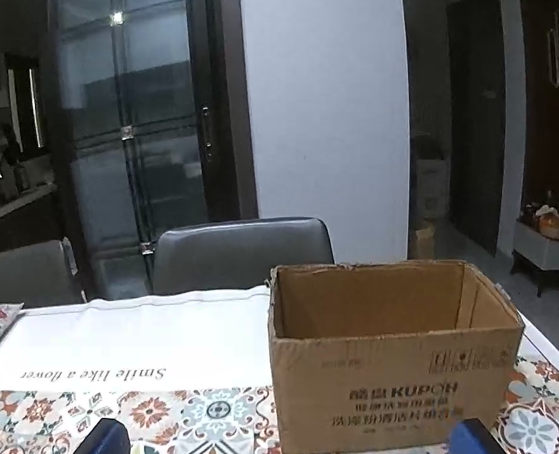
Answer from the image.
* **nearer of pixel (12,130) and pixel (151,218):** Pixel (151,218).
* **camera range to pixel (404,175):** 4.8 feet.
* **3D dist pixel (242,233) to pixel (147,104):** 3.2 feet.
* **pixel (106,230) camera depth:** 5.3 feet.
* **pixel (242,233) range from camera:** 2.6 feet.
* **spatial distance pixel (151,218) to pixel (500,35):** 8.5 feet.
